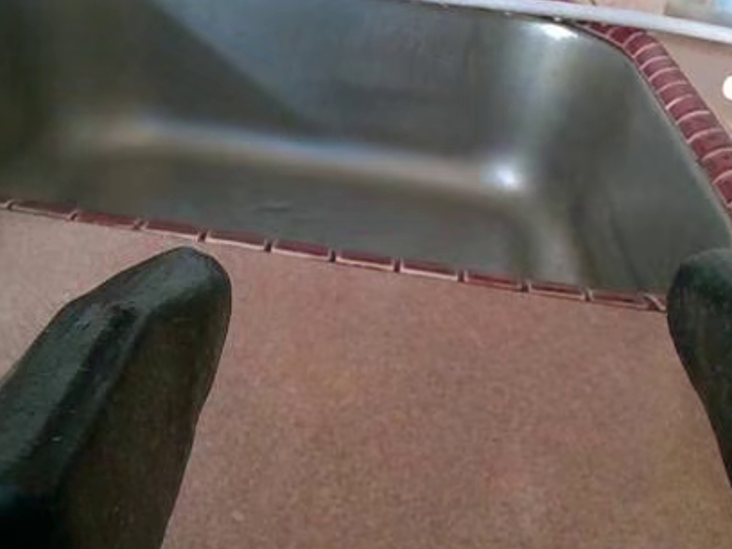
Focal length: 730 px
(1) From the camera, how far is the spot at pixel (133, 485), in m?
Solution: about 0.07 m
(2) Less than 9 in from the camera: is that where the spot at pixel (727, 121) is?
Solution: no
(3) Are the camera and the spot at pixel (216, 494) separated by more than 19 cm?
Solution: no
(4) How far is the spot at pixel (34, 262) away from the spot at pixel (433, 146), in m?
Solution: about 0.39 m
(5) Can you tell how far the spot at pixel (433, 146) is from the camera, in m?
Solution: about 0.55 m
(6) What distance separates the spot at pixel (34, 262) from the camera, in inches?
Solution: about 8 in
